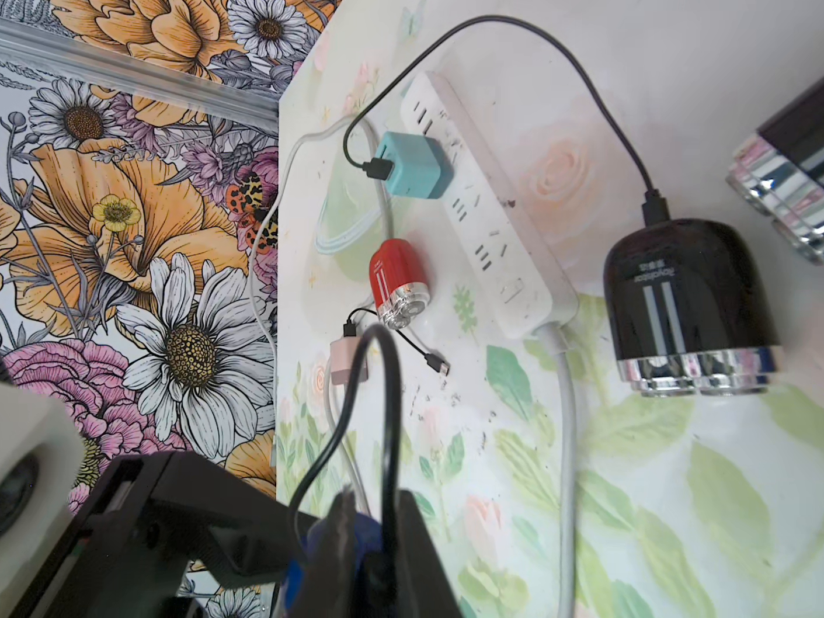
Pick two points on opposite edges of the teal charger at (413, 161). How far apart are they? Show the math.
Physical span ≈ 4.4 cm
Edge pixels: (410, 196), (416, 134)
Apparent span = √((416 - 410)² + (196 - 134)²) = 62 px
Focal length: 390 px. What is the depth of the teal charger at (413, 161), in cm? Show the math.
Depth = focal length × physical span / apparent span = 390 × 4.4 / 62 = 27.7 cm
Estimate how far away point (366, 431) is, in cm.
42.1
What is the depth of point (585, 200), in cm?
22.8
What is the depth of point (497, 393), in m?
0.275
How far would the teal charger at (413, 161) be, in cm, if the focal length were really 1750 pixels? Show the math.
Depth = focal length × physical span / apparent span = 1750 × 4.4 / 62 = 124.2 cm
